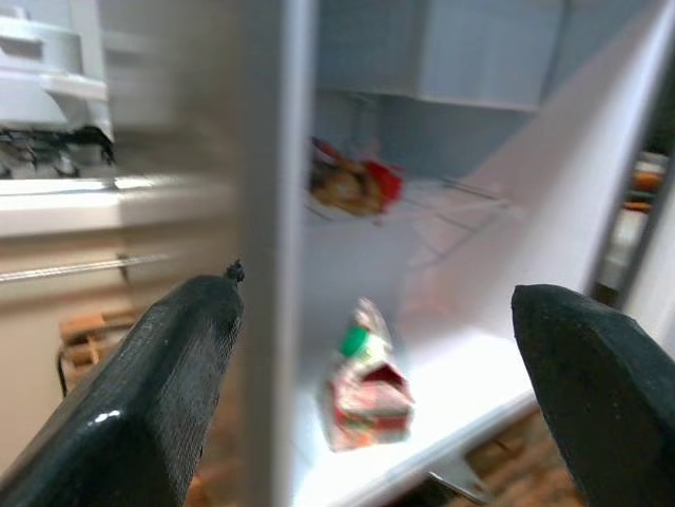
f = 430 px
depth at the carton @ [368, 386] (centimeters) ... 34
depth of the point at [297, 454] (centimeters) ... 35
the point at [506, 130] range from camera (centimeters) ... 48
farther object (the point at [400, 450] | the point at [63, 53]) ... point at [63, 53]
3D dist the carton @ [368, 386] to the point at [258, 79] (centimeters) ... 25
